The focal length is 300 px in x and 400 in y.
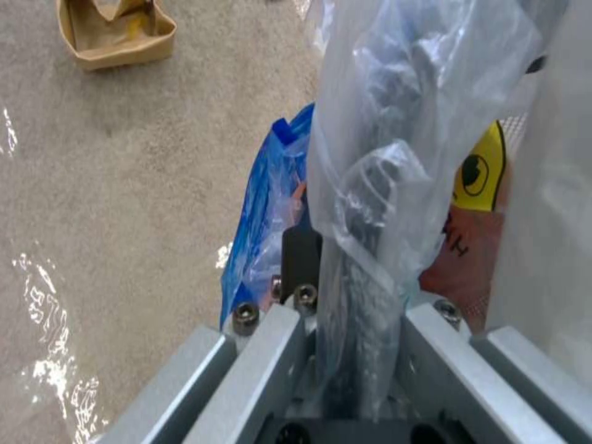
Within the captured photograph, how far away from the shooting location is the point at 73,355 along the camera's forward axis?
37.3cm

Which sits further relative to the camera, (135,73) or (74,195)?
(135,73)

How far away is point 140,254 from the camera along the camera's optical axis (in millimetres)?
426

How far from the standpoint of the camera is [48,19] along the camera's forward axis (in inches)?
17.28

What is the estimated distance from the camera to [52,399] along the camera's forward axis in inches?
14.02

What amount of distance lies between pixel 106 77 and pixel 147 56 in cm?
6.6

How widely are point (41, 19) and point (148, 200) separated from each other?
248 millimetres

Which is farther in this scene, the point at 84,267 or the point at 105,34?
the point at 105,34

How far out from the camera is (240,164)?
0.510 metres

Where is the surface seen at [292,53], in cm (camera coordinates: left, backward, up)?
(0.5, -60.0, 25.0)

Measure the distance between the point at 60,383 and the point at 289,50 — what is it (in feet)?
1.777

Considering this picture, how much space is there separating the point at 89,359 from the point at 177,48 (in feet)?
1.246

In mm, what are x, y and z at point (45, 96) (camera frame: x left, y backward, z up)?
(349, -418, 131)

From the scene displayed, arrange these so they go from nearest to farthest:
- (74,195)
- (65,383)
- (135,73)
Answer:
(65,383), (74,195), (135,73)

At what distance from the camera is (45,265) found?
1.248ft

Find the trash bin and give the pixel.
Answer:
(271, 184)

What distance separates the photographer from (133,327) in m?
0.404

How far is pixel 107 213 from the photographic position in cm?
42.0
